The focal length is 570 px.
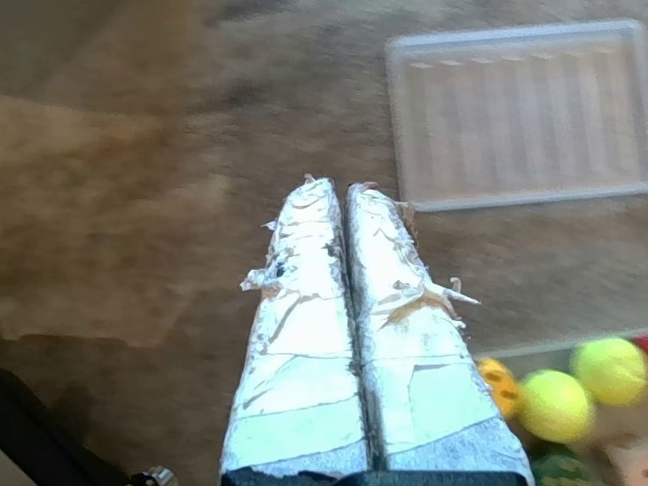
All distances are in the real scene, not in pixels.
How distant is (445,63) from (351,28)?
10.8cm

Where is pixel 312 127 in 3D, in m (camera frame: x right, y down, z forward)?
(-0.014, -0.123, 0.605)

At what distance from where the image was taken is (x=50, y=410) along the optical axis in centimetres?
57.1

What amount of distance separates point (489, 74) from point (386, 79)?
0.363 ft

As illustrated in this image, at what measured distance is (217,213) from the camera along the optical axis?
0.59 m

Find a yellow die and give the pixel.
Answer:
(500, 387)

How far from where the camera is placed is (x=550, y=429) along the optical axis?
54.6cm

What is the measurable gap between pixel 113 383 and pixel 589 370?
47.0cm

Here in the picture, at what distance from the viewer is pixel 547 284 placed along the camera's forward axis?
0.61m

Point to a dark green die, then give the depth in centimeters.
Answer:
(560, 481), 54.0 centimeters

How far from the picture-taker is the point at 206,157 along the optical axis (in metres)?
0.60

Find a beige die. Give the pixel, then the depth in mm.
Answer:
(644, 471), 550 mm

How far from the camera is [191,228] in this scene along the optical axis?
0.59 meters

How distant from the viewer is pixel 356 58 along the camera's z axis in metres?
0.61

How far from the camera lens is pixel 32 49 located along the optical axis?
0.59 metres

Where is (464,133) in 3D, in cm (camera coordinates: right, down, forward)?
(14.8, -11.6, 61.2)

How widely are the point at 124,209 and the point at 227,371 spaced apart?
200mm
